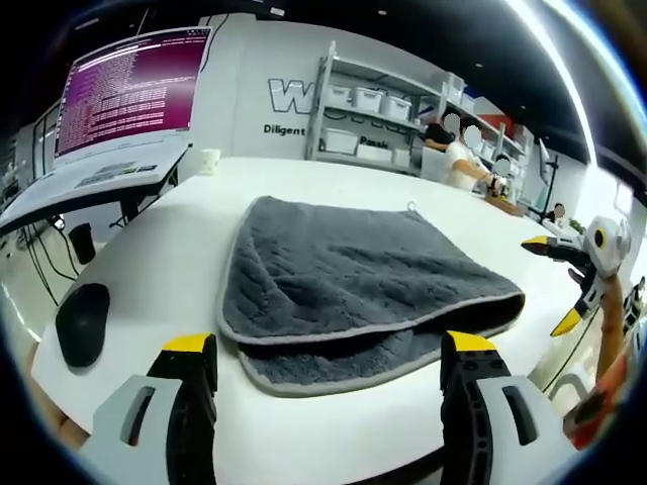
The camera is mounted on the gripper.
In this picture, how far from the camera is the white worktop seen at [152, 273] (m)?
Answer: 0.183
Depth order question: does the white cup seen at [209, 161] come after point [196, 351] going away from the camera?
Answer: yes
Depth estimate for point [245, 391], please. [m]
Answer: 0.111
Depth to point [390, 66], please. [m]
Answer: 2.147
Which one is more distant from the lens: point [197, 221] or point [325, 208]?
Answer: point [325, 208]
